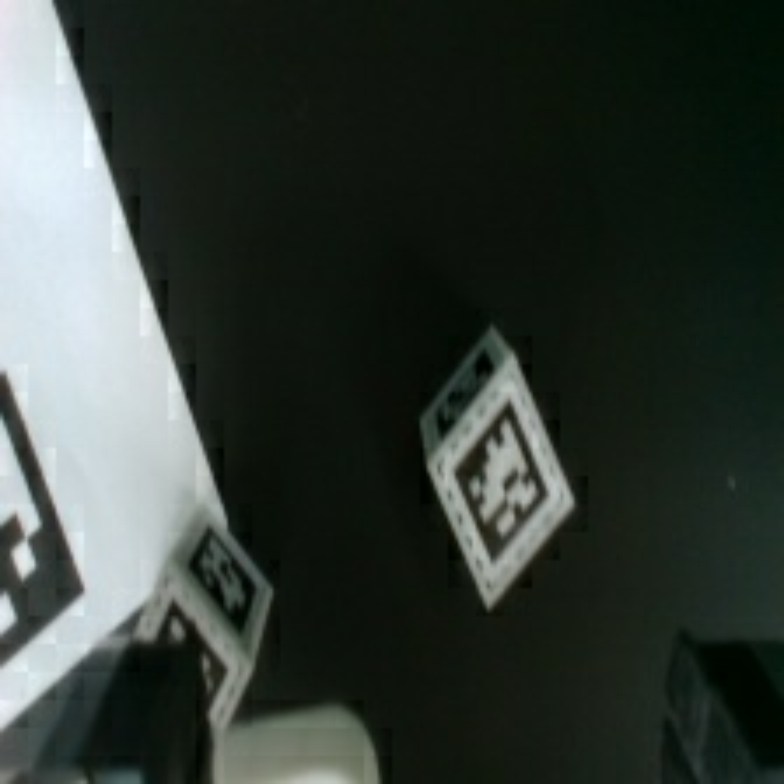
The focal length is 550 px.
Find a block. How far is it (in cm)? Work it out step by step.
Pixel: (498, 481)
Edges: (436, 489), (546, 444)
Size in the image = √((546 − 436)² + (489 − 444)²) = 119 px
True size ≈ 3.2 cm
Distance from the camera = focal length × true size / size in the image = 550 × 3.2 / 119 = 14.8 cm
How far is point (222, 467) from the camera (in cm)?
18.6
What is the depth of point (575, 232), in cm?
18.1
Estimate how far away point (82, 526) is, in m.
0.187
